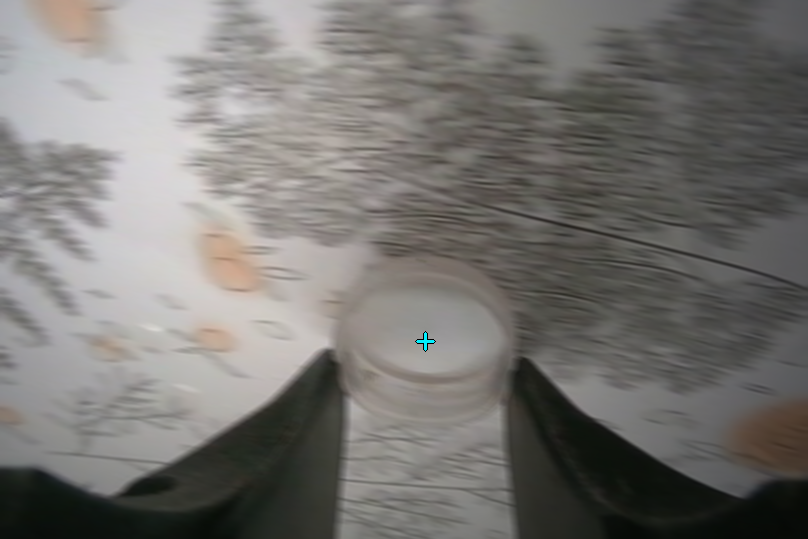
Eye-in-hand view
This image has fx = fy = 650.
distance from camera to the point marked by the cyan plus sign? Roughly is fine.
14 cm
